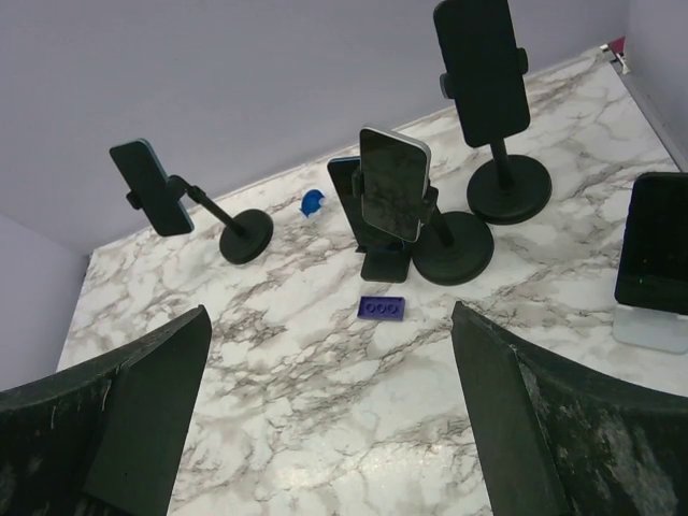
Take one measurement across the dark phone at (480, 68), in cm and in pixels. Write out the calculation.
Real size: about 6.9 cm
Edges: (450, 76), (519, 60)
Size in pixels = sqrt((519 - 450)^2 + (76 - 60)^2) = 71 px
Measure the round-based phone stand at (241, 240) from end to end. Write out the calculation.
Real size: about 10.7 cm
Edges: (225, 257), (267, 215)
Size in pixels = sqrt((267 - 225)^2 + (257 - 215)^2) = 59 px
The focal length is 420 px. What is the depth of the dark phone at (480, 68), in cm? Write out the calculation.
Depth = focal length * real size / size in pixels = 420 * 6.9 / 71 = 40.8 cm
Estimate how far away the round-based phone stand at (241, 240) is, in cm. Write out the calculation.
Depth = focal length * real size / size in pixels = 420 * 10.7 / 59 = 76.2 cm
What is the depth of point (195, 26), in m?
0.590
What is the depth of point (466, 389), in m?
0.130
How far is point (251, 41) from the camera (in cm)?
61.4
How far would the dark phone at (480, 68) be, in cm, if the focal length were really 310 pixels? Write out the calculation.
Depth = focal length * real size / size in pixels = 310 * 6.9 / 71 = 30.1 cm
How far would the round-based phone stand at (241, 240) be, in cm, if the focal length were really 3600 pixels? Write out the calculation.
Depth = focal length * real size / size in pixels = 3600 * 10.7 / 59 = 652.9 cm
